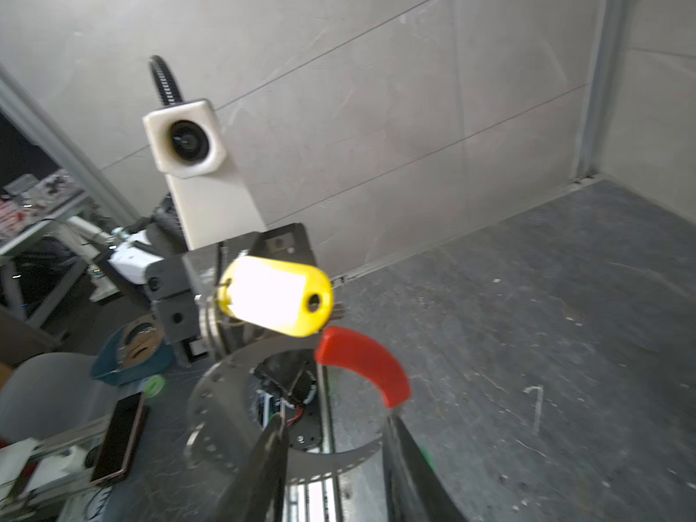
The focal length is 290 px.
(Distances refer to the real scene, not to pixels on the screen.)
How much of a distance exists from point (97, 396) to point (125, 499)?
1.713ft

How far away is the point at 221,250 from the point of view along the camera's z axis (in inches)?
6.41

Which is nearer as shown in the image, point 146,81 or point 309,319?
point 309,319

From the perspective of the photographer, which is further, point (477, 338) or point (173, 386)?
point (173, 386)

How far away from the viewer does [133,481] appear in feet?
1.823

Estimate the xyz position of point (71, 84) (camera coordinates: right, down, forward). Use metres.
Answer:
(-0.478, -0.287, 0.483)

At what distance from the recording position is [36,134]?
494 millimetres

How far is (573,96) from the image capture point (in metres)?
0.651

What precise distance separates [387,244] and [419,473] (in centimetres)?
74.4

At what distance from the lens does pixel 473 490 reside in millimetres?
394

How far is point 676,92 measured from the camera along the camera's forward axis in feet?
1.741

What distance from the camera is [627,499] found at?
34.9 centimetres

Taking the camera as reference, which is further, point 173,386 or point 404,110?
point 173,386

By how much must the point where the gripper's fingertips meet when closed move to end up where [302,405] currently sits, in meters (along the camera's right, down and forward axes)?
(-0.080, 0.200, 0.444)

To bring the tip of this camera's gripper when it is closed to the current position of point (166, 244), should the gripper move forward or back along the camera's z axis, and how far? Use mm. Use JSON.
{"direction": "forward", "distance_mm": 146}

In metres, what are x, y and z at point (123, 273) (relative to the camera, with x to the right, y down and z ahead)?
(-0.323, 0.017, 0.405)

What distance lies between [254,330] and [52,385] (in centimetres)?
117.8

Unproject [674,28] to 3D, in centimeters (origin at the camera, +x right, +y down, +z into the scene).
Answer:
(53.0, -35.4, 50.7)

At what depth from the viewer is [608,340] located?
0.463 metres

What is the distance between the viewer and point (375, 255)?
2.674ft

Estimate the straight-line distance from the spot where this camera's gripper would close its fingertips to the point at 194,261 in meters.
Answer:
0.110

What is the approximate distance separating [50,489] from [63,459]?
55 millimetres

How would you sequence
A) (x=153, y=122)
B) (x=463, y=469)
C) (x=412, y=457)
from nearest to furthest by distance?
1. (x=412, y=457)
2. (x=153, y=122)
3. (x=463, y=469)

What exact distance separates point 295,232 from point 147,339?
32.06 inches

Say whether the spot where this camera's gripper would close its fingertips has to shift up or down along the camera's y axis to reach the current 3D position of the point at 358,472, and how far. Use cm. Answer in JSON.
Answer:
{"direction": "down", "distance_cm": 25.3}

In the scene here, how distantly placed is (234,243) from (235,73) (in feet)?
1.600

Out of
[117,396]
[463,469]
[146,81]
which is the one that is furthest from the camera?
[117,396]
